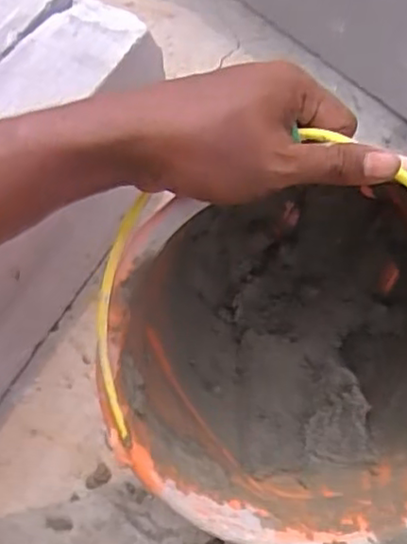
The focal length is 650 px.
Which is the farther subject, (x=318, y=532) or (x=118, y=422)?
(x=318, y=532)

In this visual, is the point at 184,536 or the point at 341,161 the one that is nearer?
the point at 341,161

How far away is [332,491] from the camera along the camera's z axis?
1.689 feet

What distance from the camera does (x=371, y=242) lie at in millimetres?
564

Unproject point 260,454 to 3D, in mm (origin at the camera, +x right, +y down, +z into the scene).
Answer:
(47, 152, 535)

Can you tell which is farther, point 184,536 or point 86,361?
point 86,361

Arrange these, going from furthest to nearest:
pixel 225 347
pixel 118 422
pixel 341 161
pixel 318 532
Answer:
1. pixel 225 347
2. pixel 318 532
3. pixel 118 422
4. pixel 341 161

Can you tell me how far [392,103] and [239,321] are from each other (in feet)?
1.253

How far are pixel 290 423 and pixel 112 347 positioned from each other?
20.3 cm

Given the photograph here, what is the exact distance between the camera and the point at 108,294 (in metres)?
0.404

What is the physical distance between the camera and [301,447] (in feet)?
1.771

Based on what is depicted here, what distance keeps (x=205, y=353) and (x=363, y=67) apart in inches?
17.01

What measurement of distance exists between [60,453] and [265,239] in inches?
11.18

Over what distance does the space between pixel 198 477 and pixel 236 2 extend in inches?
27.10

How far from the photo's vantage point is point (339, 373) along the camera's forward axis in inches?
21.83

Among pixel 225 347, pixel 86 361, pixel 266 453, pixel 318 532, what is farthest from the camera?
pixel 86 361

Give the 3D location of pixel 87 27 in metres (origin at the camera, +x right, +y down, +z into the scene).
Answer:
(-0.108, -0.226, 0.627)

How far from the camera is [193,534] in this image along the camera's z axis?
0.574m

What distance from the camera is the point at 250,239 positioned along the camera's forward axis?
56.8 centimetres

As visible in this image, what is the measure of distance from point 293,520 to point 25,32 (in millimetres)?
493

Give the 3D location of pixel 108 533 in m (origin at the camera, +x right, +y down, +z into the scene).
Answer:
(-0.086, 0.237, 0.584)

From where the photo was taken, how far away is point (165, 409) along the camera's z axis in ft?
1.636

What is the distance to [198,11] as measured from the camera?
926 mm
